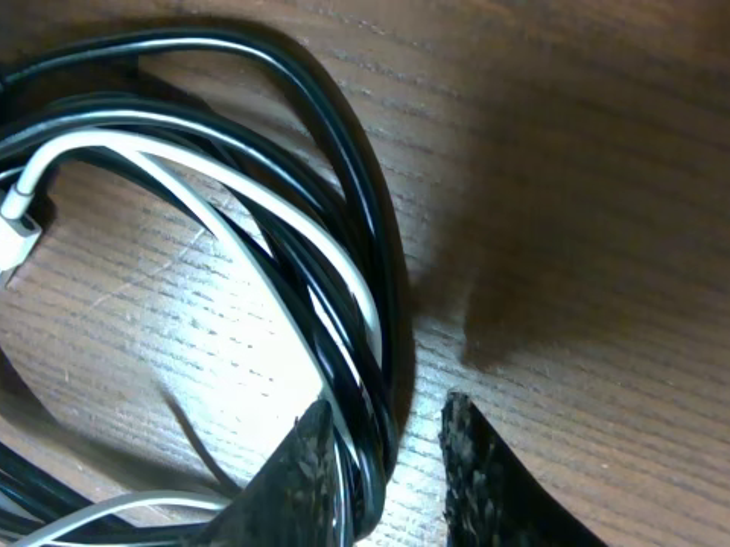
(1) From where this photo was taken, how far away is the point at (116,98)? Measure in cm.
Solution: 9.9 centimetres
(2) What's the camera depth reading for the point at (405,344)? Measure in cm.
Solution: 10.9 centimetres
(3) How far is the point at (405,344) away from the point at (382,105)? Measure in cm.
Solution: 5.0 centimetres
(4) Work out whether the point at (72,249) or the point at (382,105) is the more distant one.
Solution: the point at (72,249)
